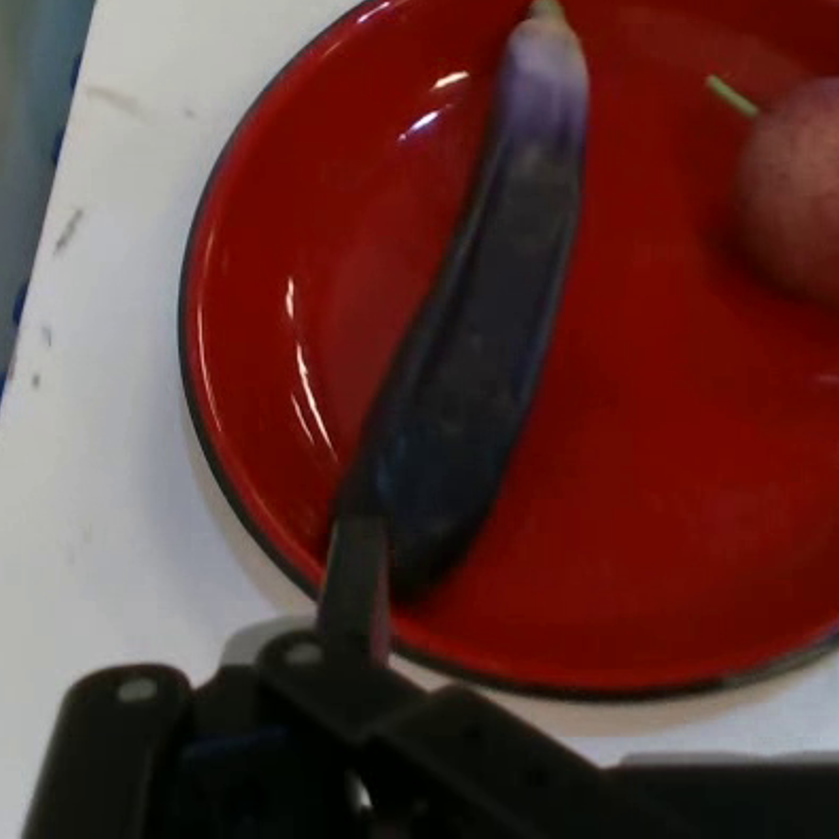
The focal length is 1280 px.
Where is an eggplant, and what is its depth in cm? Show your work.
Location: (444, 419)
Opposite edges: (436, 283), (551, 326)
Span in pixels = sqrt((551 - 436)^2 + (326 - 283)^2) = 123 px
Real span ≈ 3.5 cm
Distance from the camera = focal length * real span / span in pixels = 1280 * 3.5 / 123 = 36.4 cm
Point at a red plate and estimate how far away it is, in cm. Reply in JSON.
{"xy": [748, 461], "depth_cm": 36.5}
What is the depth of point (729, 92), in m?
0.416
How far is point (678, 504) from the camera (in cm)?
36.3
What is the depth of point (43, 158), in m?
0.889
